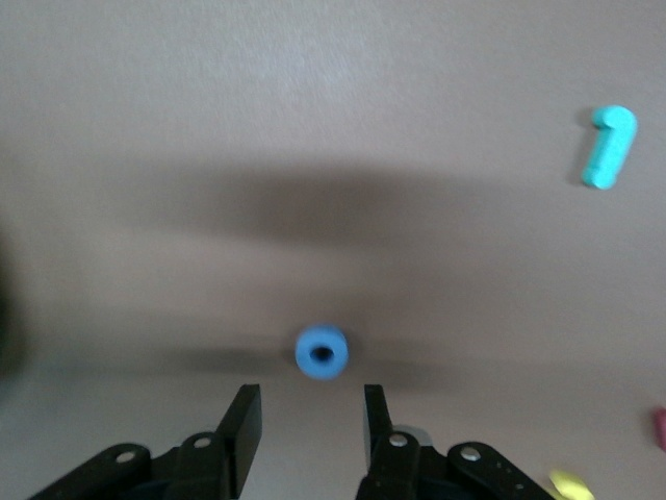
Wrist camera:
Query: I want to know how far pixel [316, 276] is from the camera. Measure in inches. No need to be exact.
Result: 7 inches
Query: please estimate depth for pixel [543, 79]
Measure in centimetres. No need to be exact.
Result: 16 centimetres
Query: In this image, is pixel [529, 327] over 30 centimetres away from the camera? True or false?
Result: false
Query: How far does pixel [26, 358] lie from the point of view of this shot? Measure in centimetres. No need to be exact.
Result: 19 centimetres
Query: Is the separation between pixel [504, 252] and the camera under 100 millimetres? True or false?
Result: false
